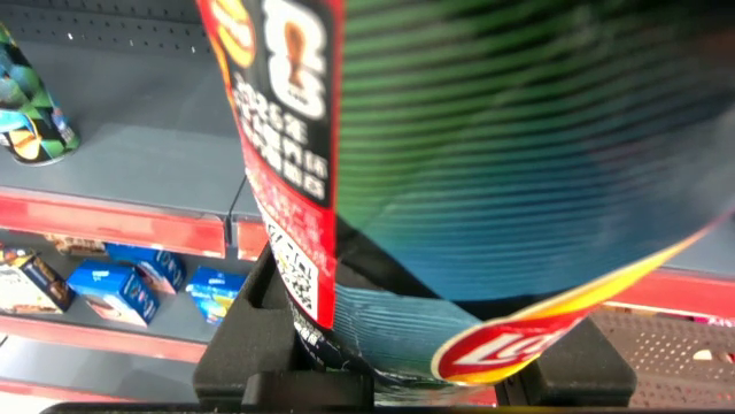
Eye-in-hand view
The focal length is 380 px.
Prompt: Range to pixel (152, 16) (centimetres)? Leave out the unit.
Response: 54

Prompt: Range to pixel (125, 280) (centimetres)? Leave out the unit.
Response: 63

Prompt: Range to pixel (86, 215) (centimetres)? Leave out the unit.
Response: 39

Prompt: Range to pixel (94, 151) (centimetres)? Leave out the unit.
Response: 43

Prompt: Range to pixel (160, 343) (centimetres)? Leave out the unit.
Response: 67

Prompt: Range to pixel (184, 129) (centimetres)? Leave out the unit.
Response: 45

